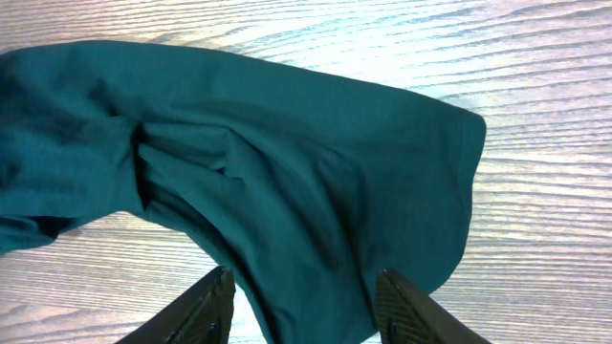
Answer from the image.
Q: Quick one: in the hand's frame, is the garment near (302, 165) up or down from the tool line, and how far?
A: down 3.7 centimeters
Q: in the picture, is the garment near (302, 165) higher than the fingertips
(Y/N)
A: Y
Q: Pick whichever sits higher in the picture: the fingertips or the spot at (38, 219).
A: the spot at (38, 219)
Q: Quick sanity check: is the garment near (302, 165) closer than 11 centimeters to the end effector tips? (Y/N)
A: N
